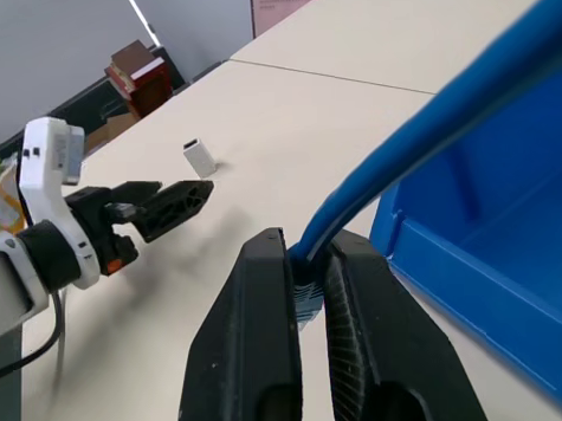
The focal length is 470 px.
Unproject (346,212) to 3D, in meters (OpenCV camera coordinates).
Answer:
(0.010, 0.000, 0.075)

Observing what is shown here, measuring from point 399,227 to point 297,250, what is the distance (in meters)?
0.138

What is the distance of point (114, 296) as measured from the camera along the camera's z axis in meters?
0.365

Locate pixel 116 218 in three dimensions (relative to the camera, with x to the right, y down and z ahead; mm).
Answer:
(-117, 6, 325)

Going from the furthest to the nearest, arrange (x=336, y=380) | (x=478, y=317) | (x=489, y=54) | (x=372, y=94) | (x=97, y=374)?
1. (x=372, y=94)
2. (x=97, y=374)
3. (x=478, y=317)
4. (x=336, y=380)
5. (x=489, y=54)

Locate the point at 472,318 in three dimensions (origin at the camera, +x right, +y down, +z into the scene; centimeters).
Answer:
(7.5, 4.2, 18.7)

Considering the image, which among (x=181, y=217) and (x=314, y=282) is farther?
(x=181, y=217)

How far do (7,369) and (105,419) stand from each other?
116 mm

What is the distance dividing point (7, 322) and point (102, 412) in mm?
82

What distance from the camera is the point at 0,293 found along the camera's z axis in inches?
10.98

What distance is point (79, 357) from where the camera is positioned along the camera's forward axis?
1.067 feet

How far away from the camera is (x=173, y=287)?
34.1cm

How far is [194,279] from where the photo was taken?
338mm

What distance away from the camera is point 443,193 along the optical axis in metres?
0.228

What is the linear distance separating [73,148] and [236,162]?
6.54 inches

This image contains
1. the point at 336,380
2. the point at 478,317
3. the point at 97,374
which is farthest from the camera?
the point at 97,374

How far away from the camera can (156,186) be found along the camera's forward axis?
37.0 cm

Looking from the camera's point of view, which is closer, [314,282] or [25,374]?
[314,282]

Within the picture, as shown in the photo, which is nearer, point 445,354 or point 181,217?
point 445,354

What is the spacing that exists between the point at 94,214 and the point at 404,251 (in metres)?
0.215

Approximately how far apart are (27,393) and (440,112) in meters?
0.357

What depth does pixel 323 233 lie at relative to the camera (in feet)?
0.267

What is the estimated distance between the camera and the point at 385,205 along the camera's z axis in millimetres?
223
